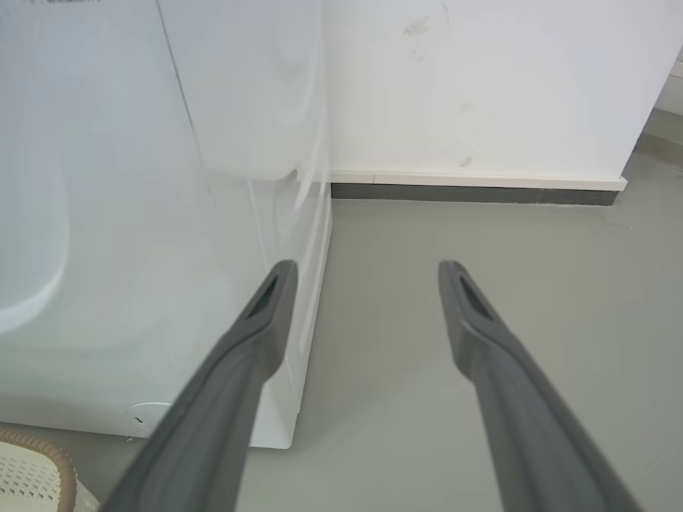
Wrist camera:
How far from the camera would you say the point at [178, 117] is in centimeters? A rough figure will do. Answer: Roughly 16cm
Please report the distance between the lens and the point at [609, 117]. (in centimeters) A rough figure will do. Answer: Roughly 70cm
How far is the point at [532, 134] from the point at [554, 271] in centimeters? A rough figure will do. Answer: Roughly 30cm
Report the depth value at the point at [532, 134]. (in centimeters) A rough figure will do. Answer: Roughly 74cm
Which one is deeper in the image, the point at [151, 344] or the point at [554, 271]? Answer: The point at [554, 271]
For the point at [471, 431] and the point at [361, 114], which is farther from the camera? Answer: The point at [361, 114]
Can you estimate how far the point at [609, 117] is from the point at [151, 344] in centimeters? A rough figure will do. Answer: Roughly 90cm
